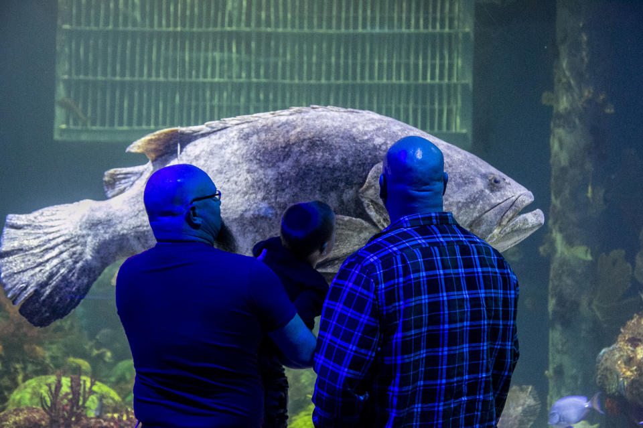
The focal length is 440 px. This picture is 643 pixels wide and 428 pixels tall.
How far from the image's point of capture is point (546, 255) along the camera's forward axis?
6902 millimetres

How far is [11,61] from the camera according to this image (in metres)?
6.34

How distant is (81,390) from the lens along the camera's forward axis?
215 inches

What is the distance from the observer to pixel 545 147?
6.72m

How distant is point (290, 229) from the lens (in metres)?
1.59

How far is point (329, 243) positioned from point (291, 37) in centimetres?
461

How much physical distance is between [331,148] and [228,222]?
2.05 feet

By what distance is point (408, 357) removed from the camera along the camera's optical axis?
44.1 inches

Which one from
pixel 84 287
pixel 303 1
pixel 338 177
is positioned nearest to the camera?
pixel 338 177

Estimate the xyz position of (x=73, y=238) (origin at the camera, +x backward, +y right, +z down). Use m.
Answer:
(-2.56, -1.43, 0.14)

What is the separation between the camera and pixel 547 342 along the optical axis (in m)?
7.34

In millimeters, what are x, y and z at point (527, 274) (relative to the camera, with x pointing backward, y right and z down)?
(-7102, 3302, 977)

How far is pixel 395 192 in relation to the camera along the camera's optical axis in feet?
4.14

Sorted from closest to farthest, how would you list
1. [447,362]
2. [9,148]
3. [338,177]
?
1. [447,362]
2. [338,177]
3. [9,148]

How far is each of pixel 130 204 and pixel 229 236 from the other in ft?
2.28

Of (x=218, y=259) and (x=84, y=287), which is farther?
(x=84, y=287)

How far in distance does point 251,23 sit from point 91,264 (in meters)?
4.07

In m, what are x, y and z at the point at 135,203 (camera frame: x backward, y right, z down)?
(-2.39, -1.00, -0.05)

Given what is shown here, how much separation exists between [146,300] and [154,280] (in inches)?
2.5

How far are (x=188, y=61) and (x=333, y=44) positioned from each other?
1.85m

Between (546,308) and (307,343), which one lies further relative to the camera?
(546,308)

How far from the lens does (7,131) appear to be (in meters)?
6.61
